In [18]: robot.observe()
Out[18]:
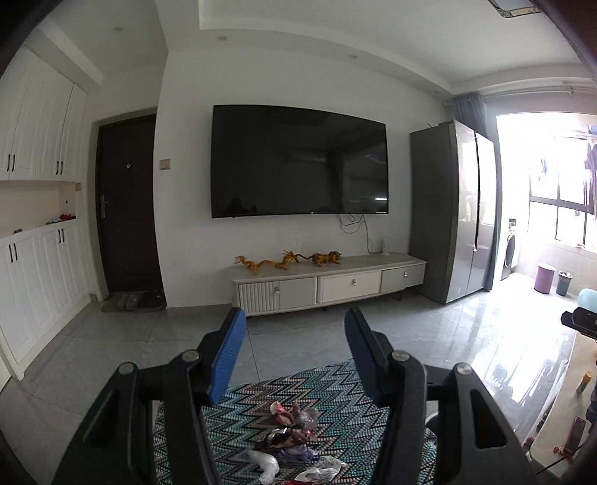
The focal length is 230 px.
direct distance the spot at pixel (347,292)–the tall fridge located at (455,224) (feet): 3.7
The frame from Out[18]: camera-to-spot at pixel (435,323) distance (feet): 5.2
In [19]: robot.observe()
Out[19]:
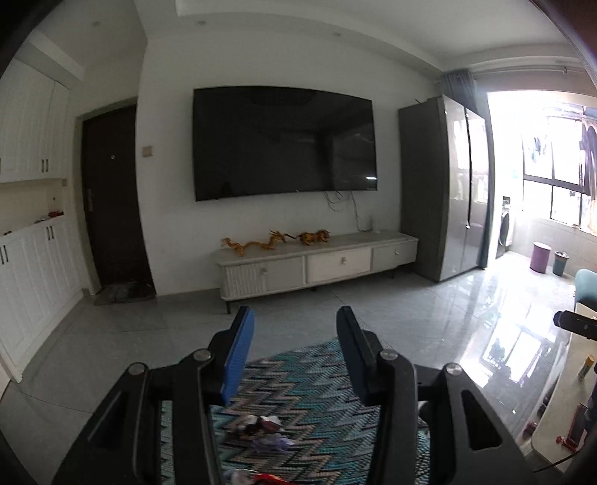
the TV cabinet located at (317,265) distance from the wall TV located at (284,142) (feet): 3.1
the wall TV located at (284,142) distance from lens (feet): 5.1
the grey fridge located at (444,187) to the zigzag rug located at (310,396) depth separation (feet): 3.8
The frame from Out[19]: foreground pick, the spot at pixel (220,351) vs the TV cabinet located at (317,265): spot at pixel (220,351)
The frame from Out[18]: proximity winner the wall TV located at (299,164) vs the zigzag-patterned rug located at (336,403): zigzag-patterned rug
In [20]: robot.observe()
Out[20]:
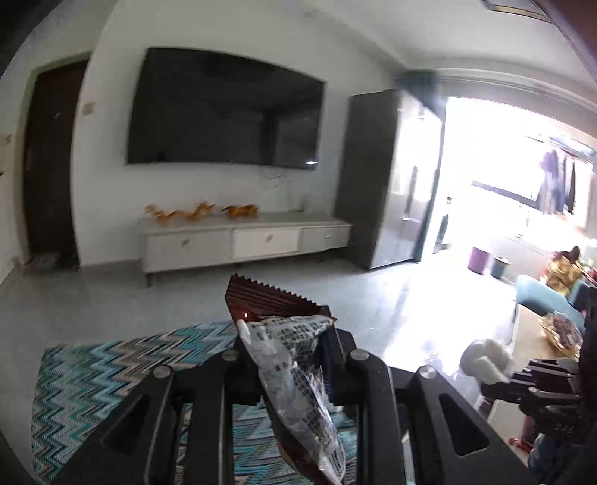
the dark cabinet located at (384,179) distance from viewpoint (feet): 5.9
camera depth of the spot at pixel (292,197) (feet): 6.6
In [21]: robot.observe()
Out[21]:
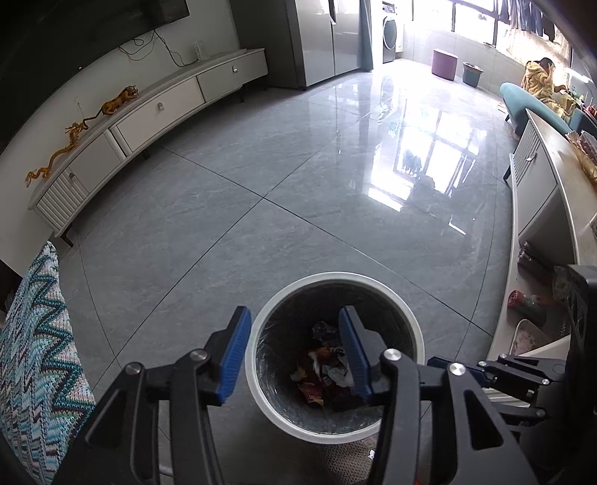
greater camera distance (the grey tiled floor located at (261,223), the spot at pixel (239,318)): grey tiled floor located at (261,223)
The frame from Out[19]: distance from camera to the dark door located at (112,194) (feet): 5.0
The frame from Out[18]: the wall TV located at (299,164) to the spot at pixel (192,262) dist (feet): 3.6
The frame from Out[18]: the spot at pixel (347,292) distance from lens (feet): 5.9
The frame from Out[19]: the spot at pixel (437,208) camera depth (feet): 5.7
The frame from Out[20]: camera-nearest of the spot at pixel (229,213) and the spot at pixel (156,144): spot at pixel (156,144)
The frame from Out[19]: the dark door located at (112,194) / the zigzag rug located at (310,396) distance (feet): 7.0
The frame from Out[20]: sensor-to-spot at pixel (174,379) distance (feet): 0.2
